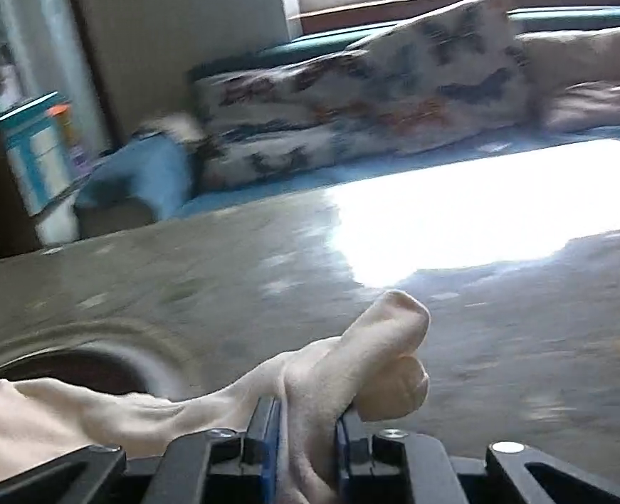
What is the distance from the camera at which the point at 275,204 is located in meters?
0.550

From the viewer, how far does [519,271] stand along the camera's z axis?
0.348 m

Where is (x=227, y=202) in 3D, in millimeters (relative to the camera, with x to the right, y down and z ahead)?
(-237, -143, 1506)

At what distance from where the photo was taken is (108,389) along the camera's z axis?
12.90 inches

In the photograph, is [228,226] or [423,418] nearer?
[423,418]

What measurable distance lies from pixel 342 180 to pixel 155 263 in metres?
1.054

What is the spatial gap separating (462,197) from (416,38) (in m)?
1.350

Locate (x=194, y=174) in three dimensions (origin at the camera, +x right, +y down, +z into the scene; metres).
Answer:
(-0.370, -0.253, 1.663)

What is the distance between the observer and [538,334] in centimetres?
28.7

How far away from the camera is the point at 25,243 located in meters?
2.434

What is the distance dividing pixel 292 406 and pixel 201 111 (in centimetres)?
175.8

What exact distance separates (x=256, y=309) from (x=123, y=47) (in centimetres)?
186.7

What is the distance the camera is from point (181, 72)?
192.3cm

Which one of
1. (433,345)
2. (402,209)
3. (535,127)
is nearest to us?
(433,345)

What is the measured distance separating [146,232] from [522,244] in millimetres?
387

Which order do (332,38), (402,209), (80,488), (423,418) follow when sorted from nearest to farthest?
(80,488)
(423,418)
(402,209)
(332,38)

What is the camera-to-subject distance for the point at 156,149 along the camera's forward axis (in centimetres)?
147.8

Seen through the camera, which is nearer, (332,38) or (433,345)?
(433,345)

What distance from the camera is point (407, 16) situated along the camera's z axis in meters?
1.988

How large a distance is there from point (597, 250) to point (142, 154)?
4.357 ft

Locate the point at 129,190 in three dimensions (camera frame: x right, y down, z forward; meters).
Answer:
(-0.456, -0.159, 1.277)

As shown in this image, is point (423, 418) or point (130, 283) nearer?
point (423, 418)

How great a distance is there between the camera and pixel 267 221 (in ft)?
1.684
